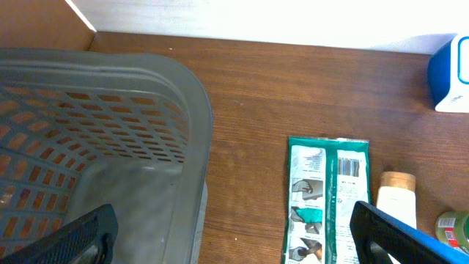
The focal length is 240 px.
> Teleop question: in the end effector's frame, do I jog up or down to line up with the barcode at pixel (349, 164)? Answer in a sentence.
Shift down.
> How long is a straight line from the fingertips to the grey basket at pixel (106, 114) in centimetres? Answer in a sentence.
Distance is 23.7 cm.
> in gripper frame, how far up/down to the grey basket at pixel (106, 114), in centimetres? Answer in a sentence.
Move 2.9 cm down.
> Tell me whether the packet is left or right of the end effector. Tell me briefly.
Confirmed: right.
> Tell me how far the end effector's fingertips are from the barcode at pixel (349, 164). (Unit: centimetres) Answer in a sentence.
That's about 38.1 cm.
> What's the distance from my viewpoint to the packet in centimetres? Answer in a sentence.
I'd estimate 41.9 cm.
